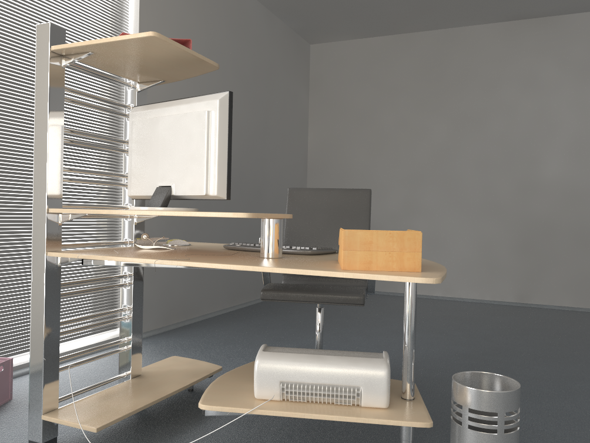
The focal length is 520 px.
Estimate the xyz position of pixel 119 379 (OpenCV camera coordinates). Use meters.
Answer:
(-0.79, 0.72, 2.36)

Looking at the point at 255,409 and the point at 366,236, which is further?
the point at 255,409

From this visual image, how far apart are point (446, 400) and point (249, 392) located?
1.22 m

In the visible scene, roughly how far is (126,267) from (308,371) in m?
1.10

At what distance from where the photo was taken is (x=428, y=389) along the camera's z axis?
2701 mm

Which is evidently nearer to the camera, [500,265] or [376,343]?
[376,343]

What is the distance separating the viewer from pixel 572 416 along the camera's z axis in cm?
238

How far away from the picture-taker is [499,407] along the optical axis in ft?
5.17

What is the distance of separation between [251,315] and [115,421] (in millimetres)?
2741

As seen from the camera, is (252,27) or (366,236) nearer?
(366,236)

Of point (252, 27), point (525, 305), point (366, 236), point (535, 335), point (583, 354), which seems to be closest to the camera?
point (366, 236)

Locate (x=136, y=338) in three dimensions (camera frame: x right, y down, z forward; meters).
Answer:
(-0.72, 0.53, 2.36)

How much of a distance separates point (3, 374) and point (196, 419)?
92 cm

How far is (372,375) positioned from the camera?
1.62 metres

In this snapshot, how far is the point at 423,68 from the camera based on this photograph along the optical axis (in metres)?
5.86

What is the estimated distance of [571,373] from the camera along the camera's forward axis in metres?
3.06

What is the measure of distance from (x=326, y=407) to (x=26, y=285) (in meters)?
2.04

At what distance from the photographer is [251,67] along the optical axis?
5.06 m

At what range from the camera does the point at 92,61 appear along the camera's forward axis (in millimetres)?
2004

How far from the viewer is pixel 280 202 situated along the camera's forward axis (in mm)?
5724

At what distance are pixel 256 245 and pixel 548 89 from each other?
175 inches

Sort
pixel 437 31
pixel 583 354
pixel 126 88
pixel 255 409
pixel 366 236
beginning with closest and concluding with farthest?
pixel 366 236 → pixel 255 409 → pixel 126 88 → pixel 583 354 → pixel 437 31

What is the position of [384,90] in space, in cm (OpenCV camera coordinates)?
(104, -152, 603)
